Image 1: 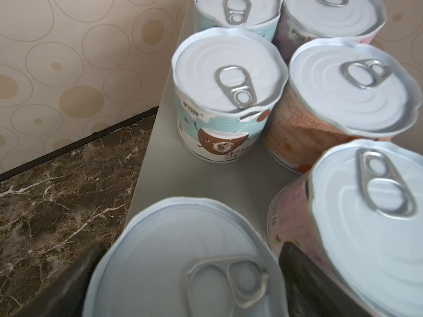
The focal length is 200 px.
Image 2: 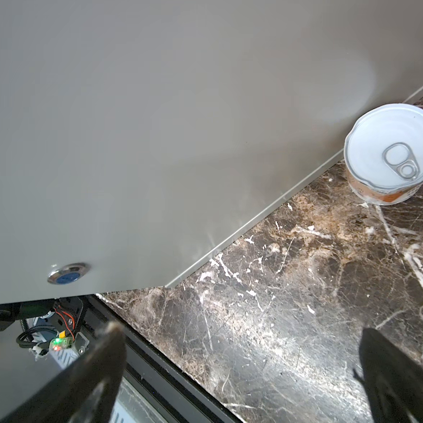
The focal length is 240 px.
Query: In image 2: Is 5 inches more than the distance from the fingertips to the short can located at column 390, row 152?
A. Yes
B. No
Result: B. No
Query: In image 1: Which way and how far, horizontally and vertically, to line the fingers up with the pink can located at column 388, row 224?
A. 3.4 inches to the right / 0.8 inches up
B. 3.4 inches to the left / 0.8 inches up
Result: A. 3.4 inches to the right / 0.8 inches up
